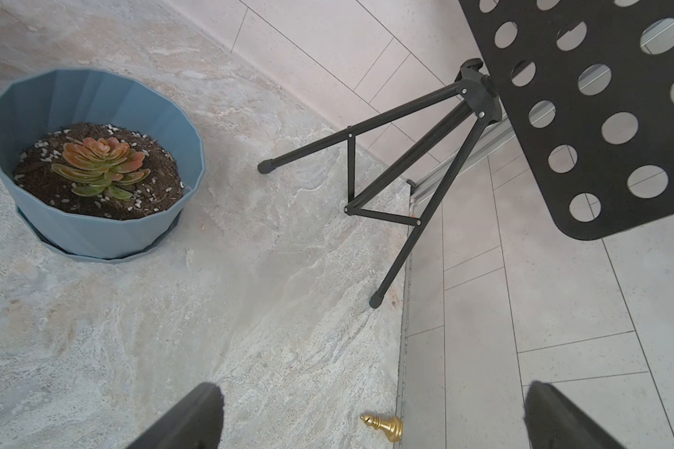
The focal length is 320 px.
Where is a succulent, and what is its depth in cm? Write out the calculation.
Pixel: (103, 160)
Endpoints: (98, 194), (103, 138)
Span in the image = √((103 - 98)² + (194 - 138)²) = 56 px
True span ≈ 4.8 cm
Depth = focal length · true span / span in the image = 320 · 4.8 / 56 = 27.4 cm
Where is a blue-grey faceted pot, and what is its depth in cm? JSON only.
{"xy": [56, 99], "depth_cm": 27.4}
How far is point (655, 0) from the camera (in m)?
0.230
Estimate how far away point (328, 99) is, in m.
0.624
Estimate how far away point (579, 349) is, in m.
0.360
